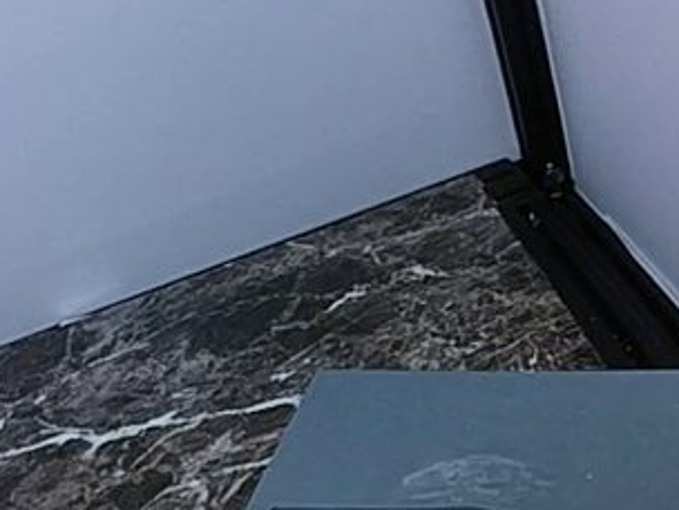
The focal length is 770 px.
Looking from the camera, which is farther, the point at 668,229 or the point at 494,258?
the point at 494,258

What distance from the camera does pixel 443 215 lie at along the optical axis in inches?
20.28

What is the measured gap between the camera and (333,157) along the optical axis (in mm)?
563

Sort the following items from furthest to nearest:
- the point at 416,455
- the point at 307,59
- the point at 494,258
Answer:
the point at 307,59, the point at 494,258, the point at 416,455

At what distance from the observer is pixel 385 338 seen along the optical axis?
1.409 feet

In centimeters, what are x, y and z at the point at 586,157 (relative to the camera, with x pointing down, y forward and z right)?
(-6.7, 51.4, 17.2)

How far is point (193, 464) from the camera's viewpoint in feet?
1.295

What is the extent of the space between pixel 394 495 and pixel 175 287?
27.5cm

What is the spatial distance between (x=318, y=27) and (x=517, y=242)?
201 millimetres

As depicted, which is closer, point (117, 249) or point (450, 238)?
point (450, 238)

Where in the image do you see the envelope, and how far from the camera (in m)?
[496, 499], 0.311 m

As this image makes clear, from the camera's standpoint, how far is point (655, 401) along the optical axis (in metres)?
0.323

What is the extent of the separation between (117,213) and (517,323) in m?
0.311

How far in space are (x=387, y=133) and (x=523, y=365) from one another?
241 millimetres

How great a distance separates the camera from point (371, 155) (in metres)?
0.567

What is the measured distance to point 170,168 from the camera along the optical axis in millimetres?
548

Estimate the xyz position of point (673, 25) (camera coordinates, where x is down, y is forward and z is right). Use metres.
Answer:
(-0.104, 0.318, 0.153)

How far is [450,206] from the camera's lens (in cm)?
52.2
